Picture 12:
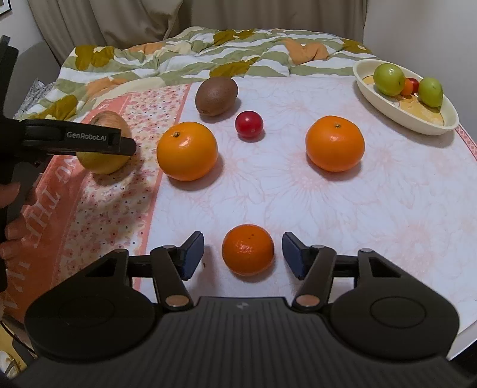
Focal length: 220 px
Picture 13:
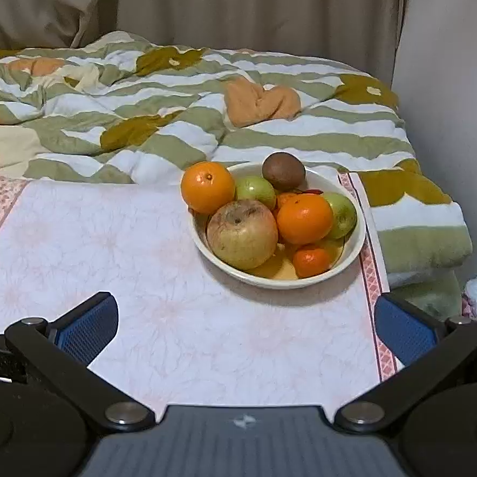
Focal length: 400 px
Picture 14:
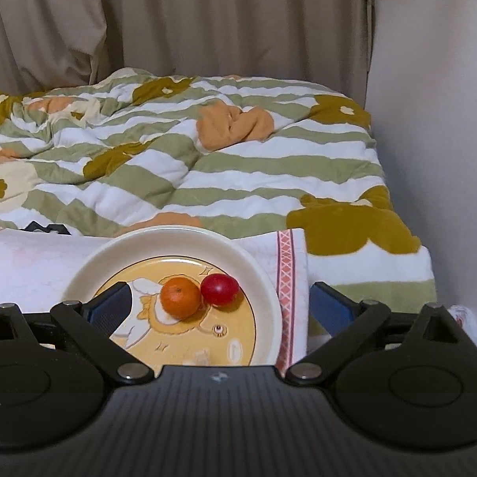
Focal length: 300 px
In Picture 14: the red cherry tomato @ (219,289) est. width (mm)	33
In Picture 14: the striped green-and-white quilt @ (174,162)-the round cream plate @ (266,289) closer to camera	round cream plate
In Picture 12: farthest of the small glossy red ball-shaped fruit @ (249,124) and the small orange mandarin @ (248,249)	small glossy red ball-shaped fruit
